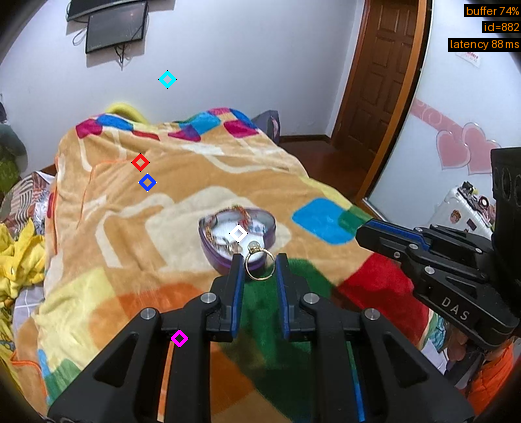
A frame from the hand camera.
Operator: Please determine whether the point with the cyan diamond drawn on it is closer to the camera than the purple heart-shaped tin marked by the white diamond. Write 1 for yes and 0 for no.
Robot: 0
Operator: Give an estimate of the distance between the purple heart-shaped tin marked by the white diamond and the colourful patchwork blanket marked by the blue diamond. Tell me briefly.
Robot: Straight line: 191 millimetres.
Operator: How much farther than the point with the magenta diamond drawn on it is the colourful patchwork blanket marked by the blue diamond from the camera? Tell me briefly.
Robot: Estimated 251 millimetres.
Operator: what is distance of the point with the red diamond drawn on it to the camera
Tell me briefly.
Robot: Looks like 341 millimetres.
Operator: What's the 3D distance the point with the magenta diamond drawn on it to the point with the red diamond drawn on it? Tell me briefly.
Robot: roughly 382 millimetres
